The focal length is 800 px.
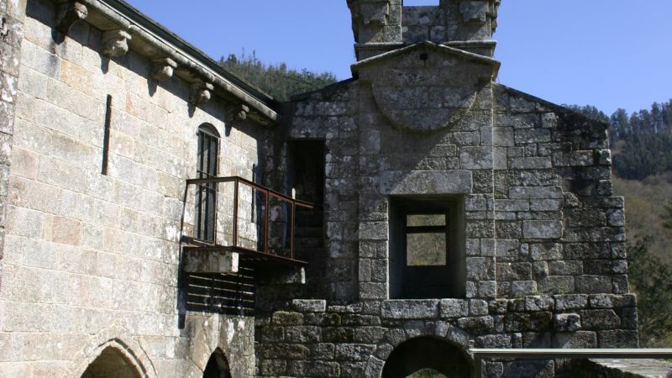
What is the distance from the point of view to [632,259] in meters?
24.4

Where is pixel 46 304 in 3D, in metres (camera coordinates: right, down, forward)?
(-2.38, 0.95, 6.61)

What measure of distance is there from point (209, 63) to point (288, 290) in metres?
3.12

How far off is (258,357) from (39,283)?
13.6 feet

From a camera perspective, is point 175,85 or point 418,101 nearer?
point 175,85

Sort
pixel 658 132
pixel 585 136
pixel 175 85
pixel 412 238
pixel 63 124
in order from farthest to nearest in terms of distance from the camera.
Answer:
pixel 658 132, pixel 412 238, pixel 585 136, pixel 175 85, pixel 63 124

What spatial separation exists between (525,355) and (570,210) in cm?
605

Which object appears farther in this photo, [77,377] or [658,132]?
[658,132]

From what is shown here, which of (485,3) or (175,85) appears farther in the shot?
(485,3)

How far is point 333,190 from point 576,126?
3278 mm

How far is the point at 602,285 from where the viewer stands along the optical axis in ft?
32.9

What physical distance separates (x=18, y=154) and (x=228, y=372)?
427 cm

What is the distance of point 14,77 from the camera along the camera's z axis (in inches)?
245

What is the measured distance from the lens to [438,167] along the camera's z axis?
1035cm

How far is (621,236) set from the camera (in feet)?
33.2

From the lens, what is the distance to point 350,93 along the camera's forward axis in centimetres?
1075

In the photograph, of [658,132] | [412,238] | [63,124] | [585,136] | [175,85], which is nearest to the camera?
[63,124]

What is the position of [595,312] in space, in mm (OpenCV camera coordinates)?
(3191, 1521, 9844)

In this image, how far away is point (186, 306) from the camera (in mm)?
8680

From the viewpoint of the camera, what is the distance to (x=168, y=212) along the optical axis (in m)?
8.46

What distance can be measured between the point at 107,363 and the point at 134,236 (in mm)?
1256

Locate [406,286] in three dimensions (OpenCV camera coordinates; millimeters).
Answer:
(1094, 1495, 12359)

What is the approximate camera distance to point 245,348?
10.0 meters
